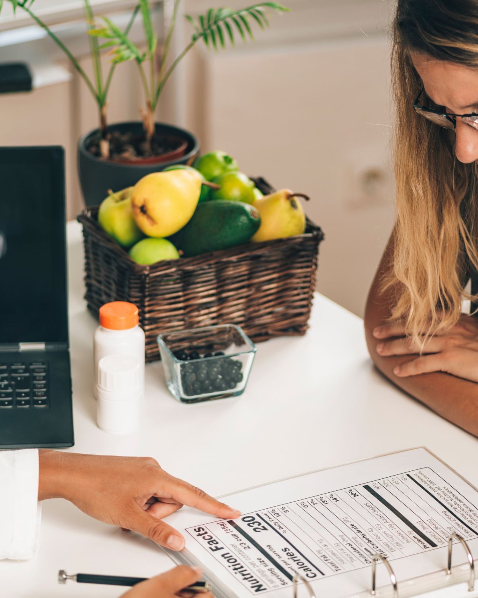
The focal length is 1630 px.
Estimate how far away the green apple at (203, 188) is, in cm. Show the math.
Edge pixels: (169, 166), (208, 199)
Physical span ≈ 6.1 cm
Span in the image = √((208 - 169)² + (199 - 166)²) = 51 px
Distance = focal length × physical span / span in the image = 1630 × 6.1 / 51 = 195.0 cm
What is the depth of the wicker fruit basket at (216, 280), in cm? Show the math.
Edge pixels: (85, 281), (314, 295)
Physical span ≈ 26.4 cm
Span in the image = √((314 - 85)² + (295 - 281)²) = 229 px
Distance = focal length × physical span / span in the image = 1630 × 26.4 / 229 = 187.9 cm
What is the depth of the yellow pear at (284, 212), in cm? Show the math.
Edge pixels: (256, 200), (309, 200)
Physical span ≈ 6.1 cm
Span in the image = 309 - 256 = 53 px
Distance = focal length × physical span / span in the image = 1630 × 6.1 / 53 = 187.6 cm
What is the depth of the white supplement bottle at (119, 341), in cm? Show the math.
Edge pixels: (129, 302), (95, 396)
Physical span ≈ 10.6 cm
Span in the image = √((129 - 95)² + (396 - 302)²) = 100 px
Distance = focal length × physical span / span in the image = 1630 × 10.6 / 100 = 172.8 cm
